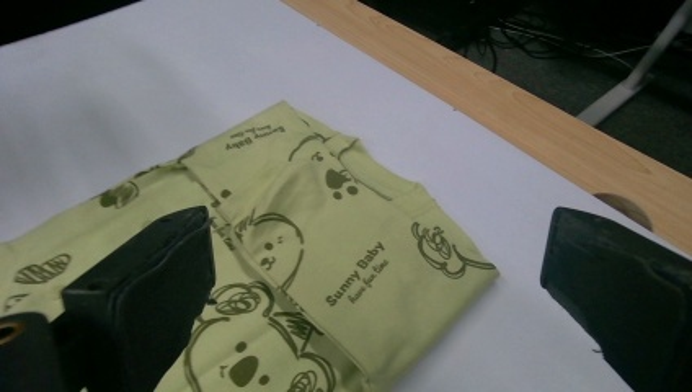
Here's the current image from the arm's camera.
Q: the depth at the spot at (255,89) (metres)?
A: 0.343
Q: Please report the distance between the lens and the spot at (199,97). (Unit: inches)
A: 13.2
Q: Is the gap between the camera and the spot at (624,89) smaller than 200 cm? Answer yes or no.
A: yes
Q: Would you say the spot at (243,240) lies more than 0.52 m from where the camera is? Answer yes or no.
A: no
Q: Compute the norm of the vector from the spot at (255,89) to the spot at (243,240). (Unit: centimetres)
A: 17.3
